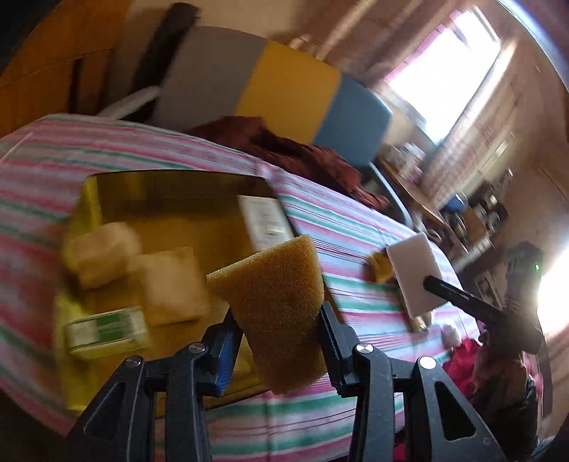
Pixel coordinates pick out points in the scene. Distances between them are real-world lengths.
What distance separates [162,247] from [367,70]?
1.247m

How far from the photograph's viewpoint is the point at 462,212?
1673 mm

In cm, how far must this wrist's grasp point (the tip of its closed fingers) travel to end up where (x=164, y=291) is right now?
11.5

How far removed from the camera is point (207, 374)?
0.067 metres

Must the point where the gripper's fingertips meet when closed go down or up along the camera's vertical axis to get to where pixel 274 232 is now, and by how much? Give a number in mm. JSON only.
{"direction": "up", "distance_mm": 54}

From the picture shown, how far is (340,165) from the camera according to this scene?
65.9cm

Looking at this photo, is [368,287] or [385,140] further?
[385,140]

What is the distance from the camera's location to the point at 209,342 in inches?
3.20

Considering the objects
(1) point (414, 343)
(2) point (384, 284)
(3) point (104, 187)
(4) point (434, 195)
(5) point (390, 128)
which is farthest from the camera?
(4) point (434, 195)

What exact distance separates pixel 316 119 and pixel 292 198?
679mm

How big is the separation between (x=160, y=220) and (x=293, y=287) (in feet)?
0.798

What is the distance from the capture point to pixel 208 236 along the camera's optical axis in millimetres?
286

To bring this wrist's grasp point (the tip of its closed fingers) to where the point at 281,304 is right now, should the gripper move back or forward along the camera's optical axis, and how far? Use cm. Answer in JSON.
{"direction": "back", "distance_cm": 3.2}

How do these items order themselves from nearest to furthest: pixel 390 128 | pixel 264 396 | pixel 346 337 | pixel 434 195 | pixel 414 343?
pixel 346 337
pixel 264 396
pixel 414 343
pixel 390 128
pixel 434 195

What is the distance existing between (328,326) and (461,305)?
7.75 inches

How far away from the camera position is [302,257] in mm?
101

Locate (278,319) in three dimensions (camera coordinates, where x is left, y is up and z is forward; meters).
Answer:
(0.001, -0.033, 0.099)

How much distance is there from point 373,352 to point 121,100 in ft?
2.939

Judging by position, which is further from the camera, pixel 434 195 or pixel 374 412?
pixel 434 195

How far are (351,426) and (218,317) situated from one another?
0.690 feet

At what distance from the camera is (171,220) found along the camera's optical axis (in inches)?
10.81

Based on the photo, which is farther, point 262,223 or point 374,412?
point 262,223

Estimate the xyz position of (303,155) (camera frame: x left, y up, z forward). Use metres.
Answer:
(-0.071, 0.277, 0.611)

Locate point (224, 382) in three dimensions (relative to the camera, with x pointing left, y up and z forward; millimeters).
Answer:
(20, -49, 69)

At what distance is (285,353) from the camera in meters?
0.101

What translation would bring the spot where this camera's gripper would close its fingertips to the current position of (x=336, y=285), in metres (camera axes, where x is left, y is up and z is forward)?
(-0.090, -0.023, 0.204)

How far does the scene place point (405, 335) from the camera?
33.6 centimetres
